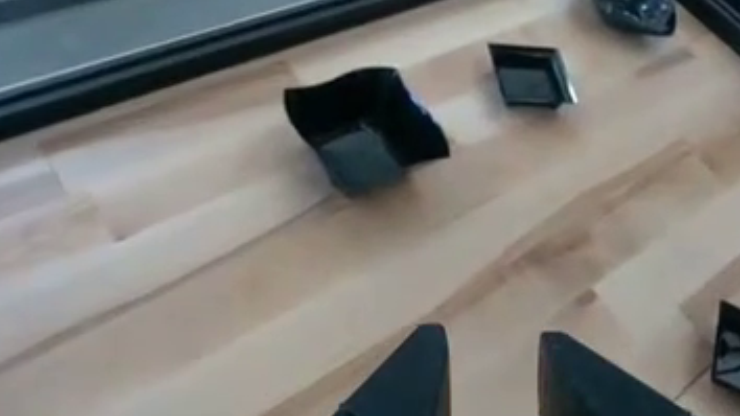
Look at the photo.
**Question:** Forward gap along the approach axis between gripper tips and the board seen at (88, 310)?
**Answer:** Roughly 0.229 m.

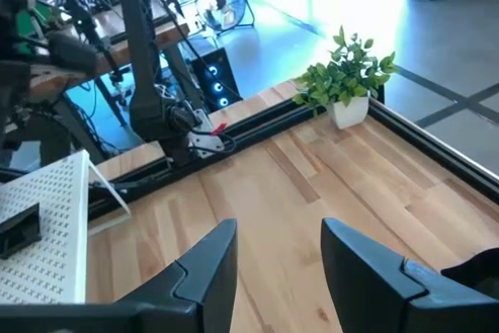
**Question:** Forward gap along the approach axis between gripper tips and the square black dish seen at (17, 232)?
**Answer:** Roughly 0.248 m.

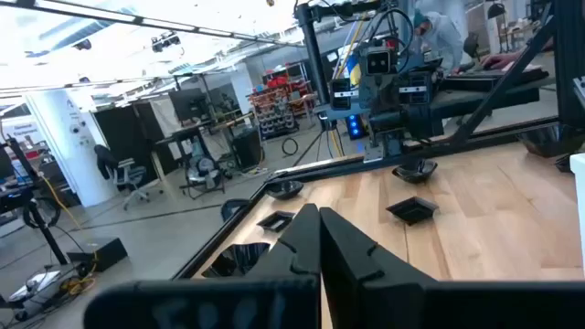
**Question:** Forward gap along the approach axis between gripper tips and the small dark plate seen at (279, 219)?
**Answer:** Roughly 0.386 m.

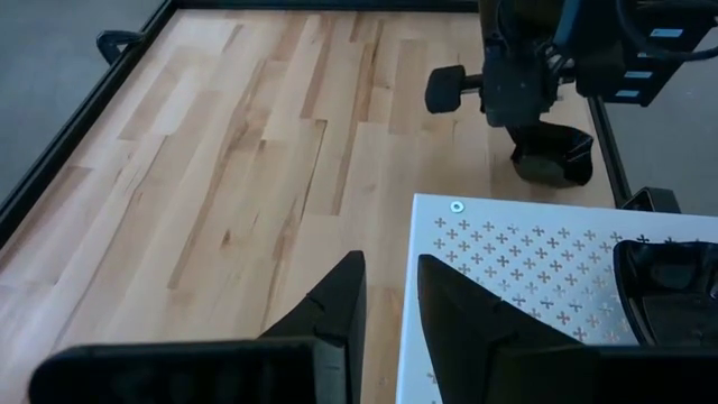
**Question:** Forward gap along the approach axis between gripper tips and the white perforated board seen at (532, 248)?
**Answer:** Roughly 0.112 m.

